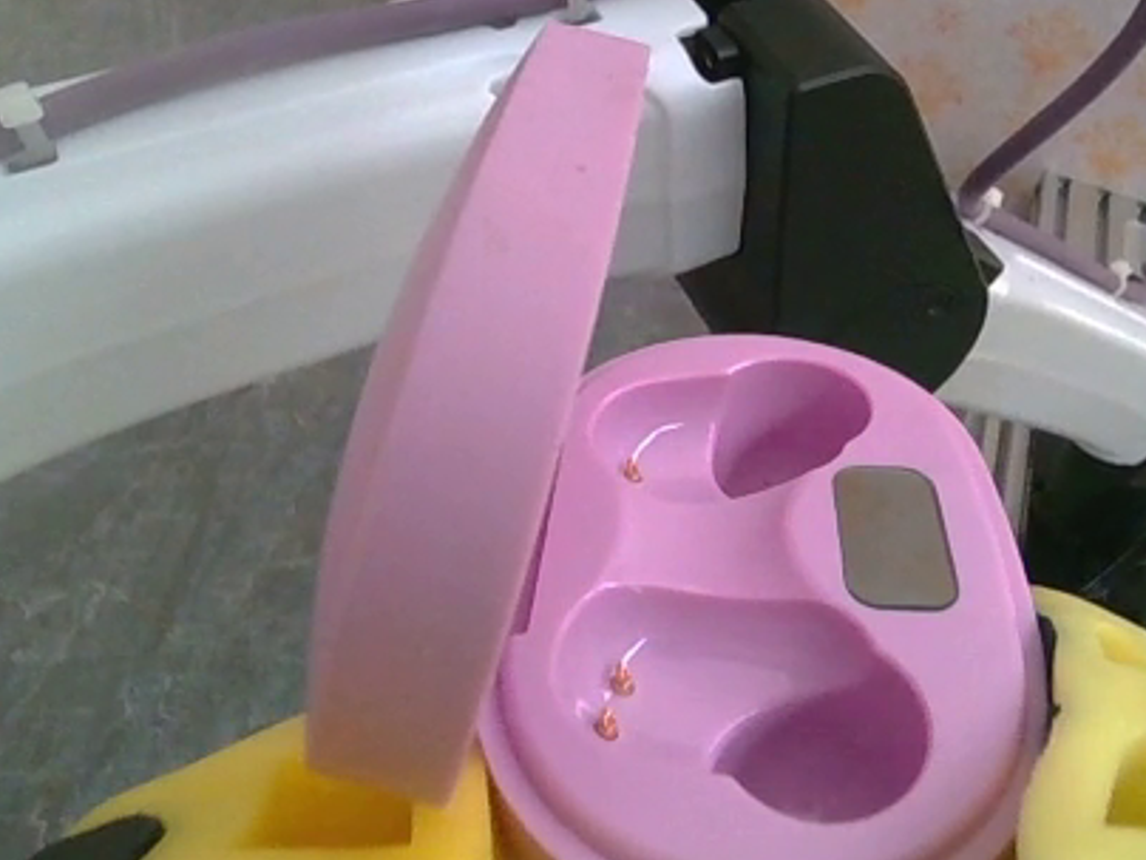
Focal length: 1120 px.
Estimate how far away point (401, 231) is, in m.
0.204
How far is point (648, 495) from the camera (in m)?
0.089
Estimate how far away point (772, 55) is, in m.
0.204
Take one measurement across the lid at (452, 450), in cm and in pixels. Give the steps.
Physical size ≈ 5.1 cm
Endpoints: (366, 781), (564, 25)
Apparent size = √((564 − 366)² + (781 − 25)²) = 781 px
